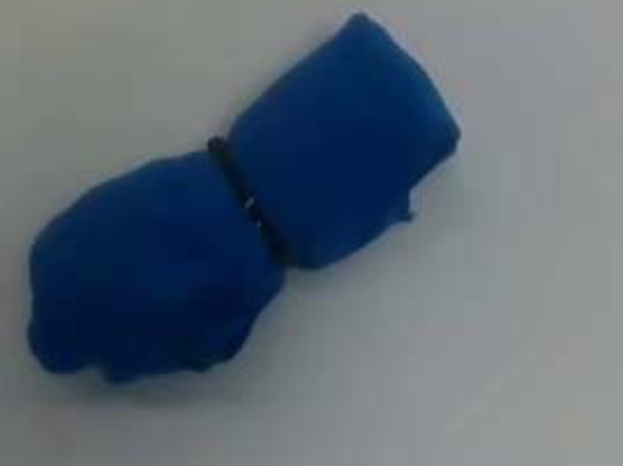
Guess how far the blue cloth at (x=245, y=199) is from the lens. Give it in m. 0.470
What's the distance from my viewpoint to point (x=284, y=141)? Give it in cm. 46.7
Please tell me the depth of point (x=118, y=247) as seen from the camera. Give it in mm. 457
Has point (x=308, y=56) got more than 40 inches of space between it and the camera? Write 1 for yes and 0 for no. 0
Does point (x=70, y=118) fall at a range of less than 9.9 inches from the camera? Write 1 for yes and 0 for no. 0
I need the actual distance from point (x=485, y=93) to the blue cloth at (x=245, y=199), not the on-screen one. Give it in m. 0.106
